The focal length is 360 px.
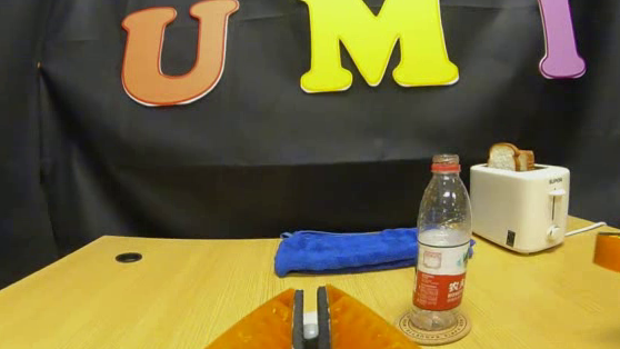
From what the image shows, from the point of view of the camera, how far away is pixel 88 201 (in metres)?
0.767

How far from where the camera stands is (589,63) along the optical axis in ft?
2.008

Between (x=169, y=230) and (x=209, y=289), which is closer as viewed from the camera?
(x=209, y=289)

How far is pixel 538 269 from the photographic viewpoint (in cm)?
44.8

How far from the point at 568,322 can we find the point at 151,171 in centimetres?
79.9

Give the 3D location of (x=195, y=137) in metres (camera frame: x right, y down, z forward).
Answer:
(-0.243, -0.086, 0.717)

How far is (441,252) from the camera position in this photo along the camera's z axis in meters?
0.318

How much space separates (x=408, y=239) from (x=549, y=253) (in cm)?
26.2

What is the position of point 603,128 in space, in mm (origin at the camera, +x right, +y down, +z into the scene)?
(694, -105, 619)

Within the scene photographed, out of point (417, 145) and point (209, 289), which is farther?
point (417, 145)

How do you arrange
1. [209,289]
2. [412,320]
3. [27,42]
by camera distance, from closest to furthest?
[412,320] → [209,289] → [27,42]

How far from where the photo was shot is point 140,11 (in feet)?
2.382

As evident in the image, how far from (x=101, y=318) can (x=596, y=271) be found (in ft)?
2.277

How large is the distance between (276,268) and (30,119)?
2.389 feet

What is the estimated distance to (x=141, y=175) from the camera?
0.730m

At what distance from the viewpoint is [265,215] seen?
0.728 m

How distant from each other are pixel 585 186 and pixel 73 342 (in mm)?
993

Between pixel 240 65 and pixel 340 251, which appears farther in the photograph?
pixel 240 65

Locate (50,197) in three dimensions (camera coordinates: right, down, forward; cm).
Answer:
(-65.6, 8.1, 72.5)

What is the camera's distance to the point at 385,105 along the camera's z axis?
691 millimetres

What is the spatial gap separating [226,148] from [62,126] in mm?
466

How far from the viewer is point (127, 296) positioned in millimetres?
430

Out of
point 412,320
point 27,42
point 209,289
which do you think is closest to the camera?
point 412,320
